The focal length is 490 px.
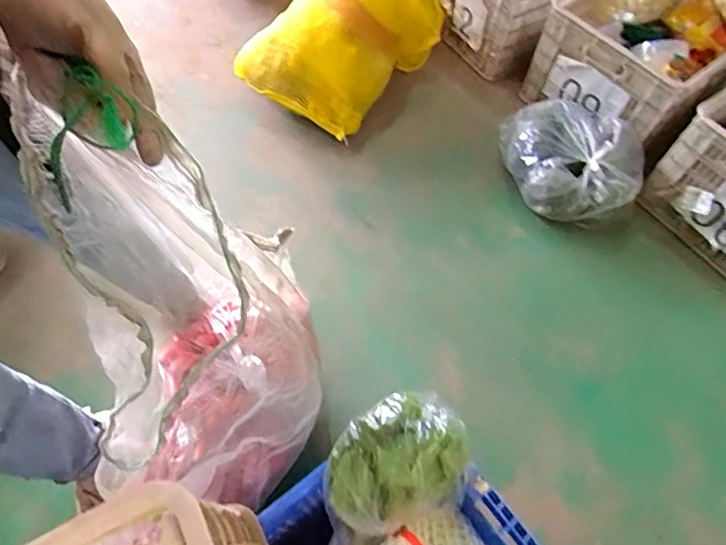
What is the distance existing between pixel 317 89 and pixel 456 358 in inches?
28.87

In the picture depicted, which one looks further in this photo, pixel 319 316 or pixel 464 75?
pixel 464 75

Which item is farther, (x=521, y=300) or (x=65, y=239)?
(x=521, y=300)

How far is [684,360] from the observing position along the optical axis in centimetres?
98.8

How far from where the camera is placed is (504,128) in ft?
4.247

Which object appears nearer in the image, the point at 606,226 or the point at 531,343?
the point at 531,343

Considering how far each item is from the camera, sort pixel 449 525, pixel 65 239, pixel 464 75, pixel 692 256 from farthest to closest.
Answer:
pixel 464 75 → pixel 692 256 → pixel 449 525 → pixel 65 239

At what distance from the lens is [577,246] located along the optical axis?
1.152 metres

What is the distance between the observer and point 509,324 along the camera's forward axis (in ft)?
3.494

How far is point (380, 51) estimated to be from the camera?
3.969 ft

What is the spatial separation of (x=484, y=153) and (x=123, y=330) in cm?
105.7

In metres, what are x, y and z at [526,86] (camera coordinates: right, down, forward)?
(0.461, -0.523, 1.365)

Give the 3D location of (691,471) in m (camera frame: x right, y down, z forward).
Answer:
(0.599, 0.364, 0.884)

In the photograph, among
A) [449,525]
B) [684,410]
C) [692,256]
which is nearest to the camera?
[449,525]

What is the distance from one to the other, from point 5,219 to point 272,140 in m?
0.832

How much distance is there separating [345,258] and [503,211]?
1.364 feet

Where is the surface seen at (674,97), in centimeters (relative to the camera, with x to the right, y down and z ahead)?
(69.0, -38.8, 107.2)

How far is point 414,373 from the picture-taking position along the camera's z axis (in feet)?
3.423

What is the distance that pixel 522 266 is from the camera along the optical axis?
1.097 metres

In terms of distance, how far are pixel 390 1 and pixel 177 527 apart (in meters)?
1.295

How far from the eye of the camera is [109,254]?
558 mm

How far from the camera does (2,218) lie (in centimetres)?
54.8

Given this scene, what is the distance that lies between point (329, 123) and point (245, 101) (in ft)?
1.033
